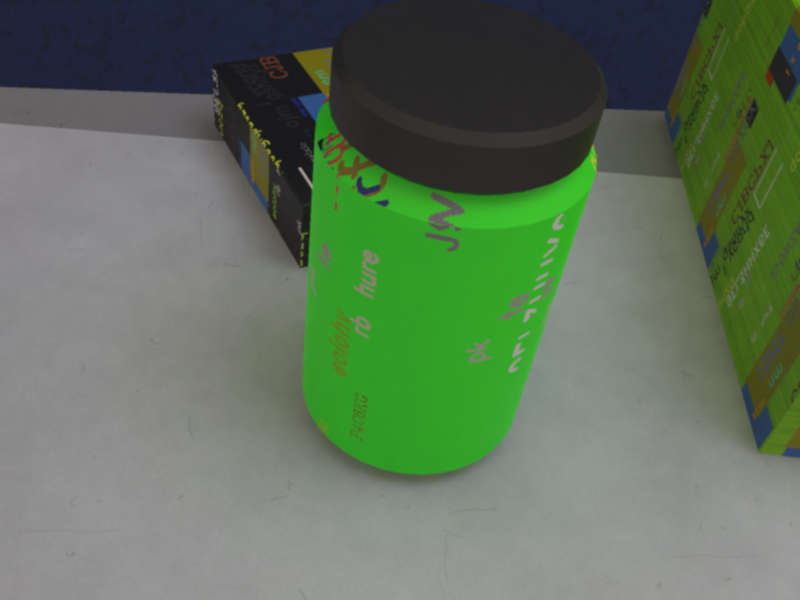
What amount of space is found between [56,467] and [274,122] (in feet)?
0.463

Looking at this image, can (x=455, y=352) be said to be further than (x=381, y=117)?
Yes

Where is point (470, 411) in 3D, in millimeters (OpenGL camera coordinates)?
(18, -28, -221)

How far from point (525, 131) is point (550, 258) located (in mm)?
36

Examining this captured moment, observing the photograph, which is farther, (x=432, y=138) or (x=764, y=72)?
(x=764, y=72)

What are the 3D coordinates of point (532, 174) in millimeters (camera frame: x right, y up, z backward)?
(26, 25, -172)

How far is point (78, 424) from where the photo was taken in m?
0.243

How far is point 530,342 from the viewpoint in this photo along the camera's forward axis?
216mm

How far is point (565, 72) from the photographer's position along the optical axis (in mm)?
184

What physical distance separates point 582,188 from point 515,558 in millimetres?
102

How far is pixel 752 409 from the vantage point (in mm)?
270

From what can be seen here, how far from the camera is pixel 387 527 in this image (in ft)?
0.758

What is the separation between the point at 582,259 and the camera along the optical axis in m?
0.319

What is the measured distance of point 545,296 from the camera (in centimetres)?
20.5

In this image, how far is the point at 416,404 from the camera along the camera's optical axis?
0.707 ft

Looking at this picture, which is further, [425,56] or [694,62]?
[694,62]

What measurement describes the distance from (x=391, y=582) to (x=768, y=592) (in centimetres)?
10.1
